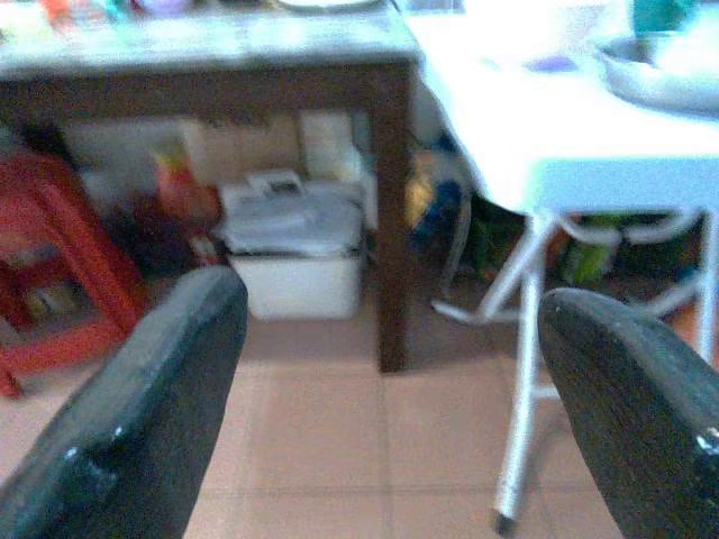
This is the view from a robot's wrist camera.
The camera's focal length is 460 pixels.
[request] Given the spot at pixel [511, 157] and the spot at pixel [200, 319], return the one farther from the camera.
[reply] spot at pixel [511, 157]
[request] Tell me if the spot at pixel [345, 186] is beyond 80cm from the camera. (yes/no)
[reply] yes
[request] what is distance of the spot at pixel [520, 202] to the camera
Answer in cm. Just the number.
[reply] 29.6
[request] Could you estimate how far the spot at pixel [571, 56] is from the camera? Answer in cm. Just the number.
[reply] 43.5
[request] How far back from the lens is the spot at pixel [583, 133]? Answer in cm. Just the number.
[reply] 30.1
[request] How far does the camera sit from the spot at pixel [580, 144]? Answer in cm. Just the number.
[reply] 28.6
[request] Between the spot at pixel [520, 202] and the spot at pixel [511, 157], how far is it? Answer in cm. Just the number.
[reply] 3.0
